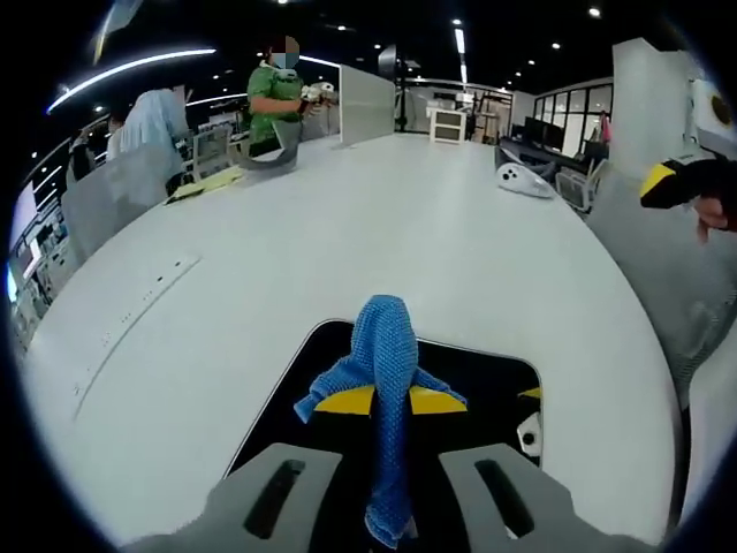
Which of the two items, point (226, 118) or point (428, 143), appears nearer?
point (428, 143)

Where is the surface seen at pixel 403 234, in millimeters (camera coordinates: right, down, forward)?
(25, -55, 281)

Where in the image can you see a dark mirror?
(484, 386)

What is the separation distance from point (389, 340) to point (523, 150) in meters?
2.957

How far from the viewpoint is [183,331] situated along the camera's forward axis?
0.159m

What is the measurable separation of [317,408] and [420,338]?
9.9 centimetres

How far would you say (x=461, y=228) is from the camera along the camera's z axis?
11.67 inches

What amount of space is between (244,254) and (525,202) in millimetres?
494

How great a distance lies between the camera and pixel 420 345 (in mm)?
156

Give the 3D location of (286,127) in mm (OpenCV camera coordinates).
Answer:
(-547, -877, 1101)

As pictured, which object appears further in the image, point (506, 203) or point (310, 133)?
point (310, 133)

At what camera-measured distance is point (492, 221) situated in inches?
12.61

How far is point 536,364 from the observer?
142 mm

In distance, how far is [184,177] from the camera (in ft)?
5.468

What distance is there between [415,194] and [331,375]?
13.79 inches

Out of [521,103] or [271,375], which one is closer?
[271,375]

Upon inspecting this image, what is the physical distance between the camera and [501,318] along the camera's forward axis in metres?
0.178

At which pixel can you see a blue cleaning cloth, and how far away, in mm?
(386, 368), 110 mm

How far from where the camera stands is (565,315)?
7.01 inches

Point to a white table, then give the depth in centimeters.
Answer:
(403, 220), 31.1 centimeters
